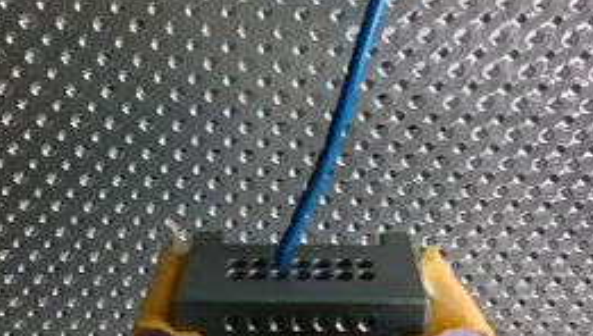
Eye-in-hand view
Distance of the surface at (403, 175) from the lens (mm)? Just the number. 428
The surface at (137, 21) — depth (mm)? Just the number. 381
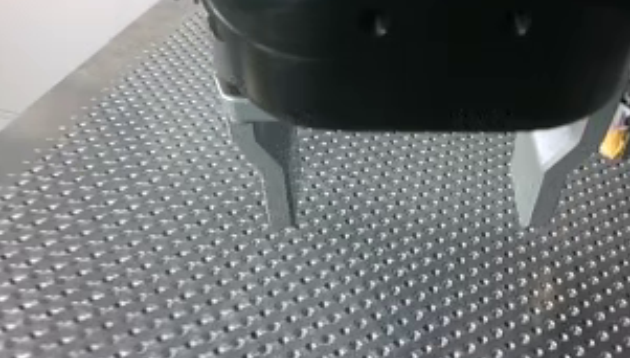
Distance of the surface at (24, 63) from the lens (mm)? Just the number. 1805
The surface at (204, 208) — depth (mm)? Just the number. 556
